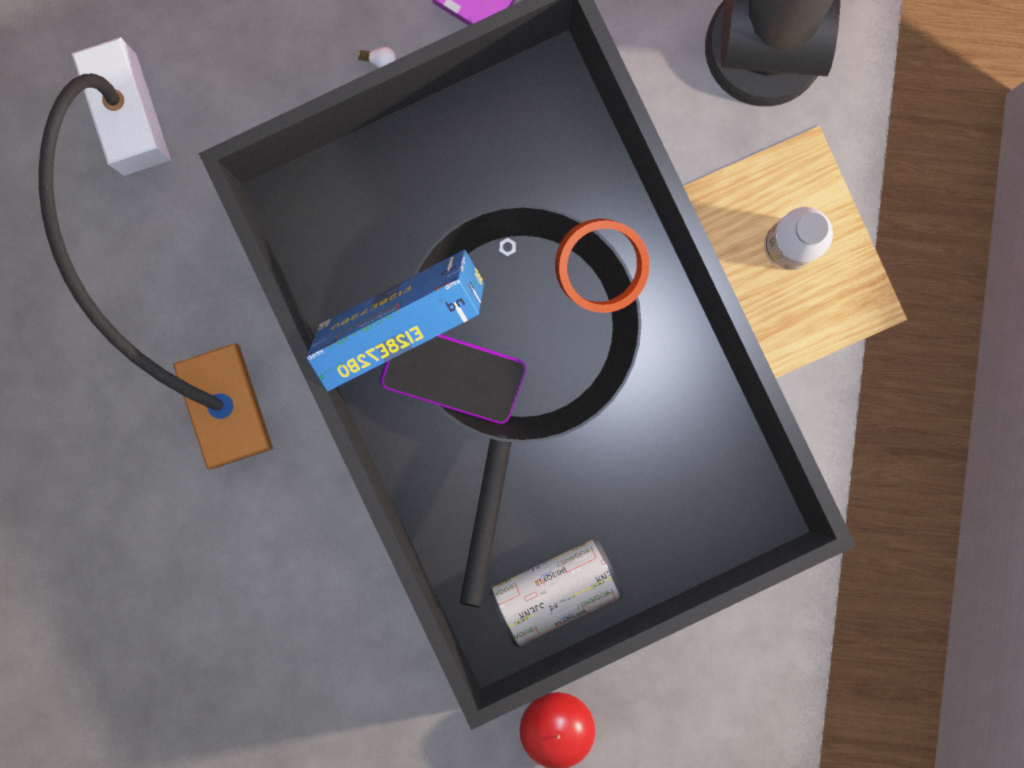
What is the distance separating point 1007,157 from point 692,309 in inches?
37.07

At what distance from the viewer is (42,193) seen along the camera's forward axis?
69.08 inches

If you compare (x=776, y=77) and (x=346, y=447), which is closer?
(x=346, y=447)

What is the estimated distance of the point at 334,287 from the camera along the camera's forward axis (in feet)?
6.555

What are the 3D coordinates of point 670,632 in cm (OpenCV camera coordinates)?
(14.8, 23.3, 182.0)

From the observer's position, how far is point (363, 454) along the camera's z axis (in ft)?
6.253

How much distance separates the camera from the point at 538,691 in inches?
71.58

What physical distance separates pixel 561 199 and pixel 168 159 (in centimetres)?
40.6

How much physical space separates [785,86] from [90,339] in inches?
29.78

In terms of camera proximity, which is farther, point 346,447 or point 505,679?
point 505,679

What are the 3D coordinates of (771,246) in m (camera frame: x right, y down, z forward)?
(0.260, -0.138, 1.948)

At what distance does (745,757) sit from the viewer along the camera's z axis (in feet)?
6.513

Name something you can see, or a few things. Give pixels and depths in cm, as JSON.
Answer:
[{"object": "bulb", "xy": [378, 56], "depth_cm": 198.6}]

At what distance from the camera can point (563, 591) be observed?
1.922 metres

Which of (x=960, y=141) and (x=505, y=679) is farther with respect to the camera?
(x=960, y=141)

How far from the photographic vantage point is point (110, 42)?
1924 millimetres

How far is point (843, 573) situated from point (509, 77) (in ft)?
3.540

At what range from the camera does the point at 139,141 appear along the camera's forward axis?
1.920m
